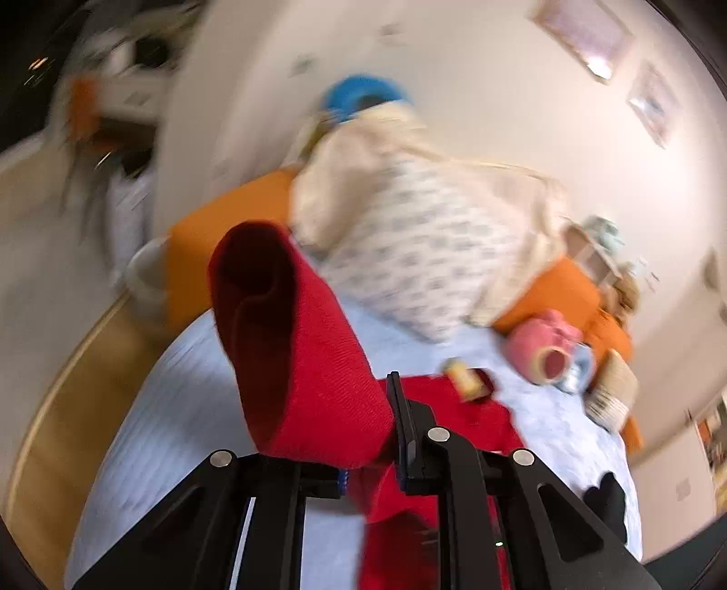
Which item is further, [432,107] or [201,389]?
[432,107]

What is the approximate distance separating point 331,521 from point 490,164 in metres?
1.218

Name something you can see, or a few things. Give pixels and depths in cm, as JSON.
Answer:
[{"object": "pale blue bedspread", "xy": [150, 408], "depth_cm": 30.5}]

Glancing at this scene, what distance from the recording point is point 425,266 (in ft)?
2.080

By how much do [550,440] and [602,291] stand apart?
84.3 centimetres

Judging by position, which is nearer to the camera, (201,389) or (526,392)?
(201,389)

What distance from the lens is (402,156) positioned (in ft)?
2.029

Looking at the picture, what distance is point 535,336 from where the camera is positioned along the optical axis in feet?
2.776

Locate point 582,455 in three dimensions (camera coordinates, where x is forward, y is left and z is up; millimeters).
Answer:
(730, -838, -554)

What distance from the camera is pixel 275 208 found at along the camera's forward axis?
0.615 meters

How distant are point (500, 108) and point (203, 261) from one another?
3.773ft

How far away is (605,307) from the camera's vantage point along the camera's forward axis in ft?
3.391

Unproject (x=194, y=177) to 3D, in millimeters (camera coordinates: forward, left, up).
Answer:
(652, 513, 407)

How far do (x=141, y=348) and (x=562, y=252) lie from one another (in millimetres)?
1412

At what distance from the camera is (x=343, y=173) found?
71.6 cm

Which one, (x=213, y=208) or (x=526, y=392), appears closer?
(x=213, y=208)

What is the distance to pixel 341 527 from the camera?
1.088 feet

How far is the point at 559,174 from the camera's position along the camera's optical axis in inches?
35.50
